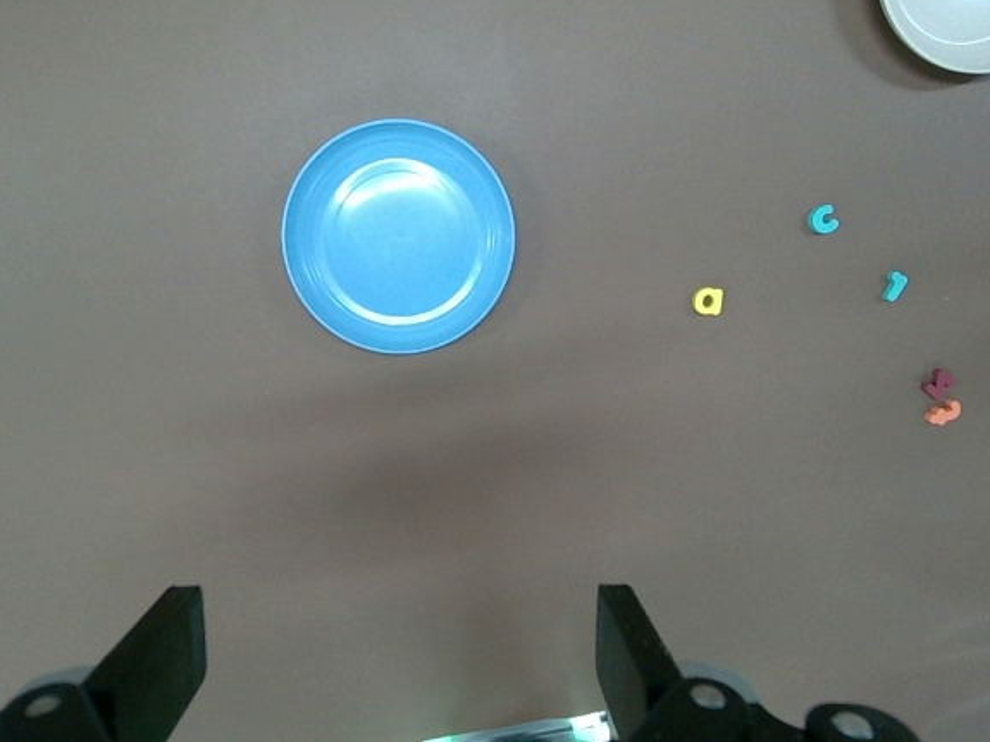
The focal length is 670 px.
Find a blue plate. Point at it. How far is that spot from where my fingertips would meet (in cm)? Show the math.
Where the fingertips would meet: pixel (402, 598), depth ≈ 16.4 cm
Blue plate: pixel (398, 226), depth ≈ 58.4 cm
Ahead = object depth - fingertip depth = 58.4 - 16.4 = 42.0 cm
Right of the fingertips ≈ -3.0 cm
Down from the fingertips ≈ -16.7 cm
Straight-line distance = sqrt(ahead^2 + right^2 + down^2) = sqrt(42.0^2 + (-3.0)^2 + (-16.7)^2) = 45.3 cm
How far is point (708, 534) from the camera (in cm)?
65.6
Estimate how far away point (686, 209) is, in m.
0.595
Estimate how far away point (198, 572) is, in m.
0.643
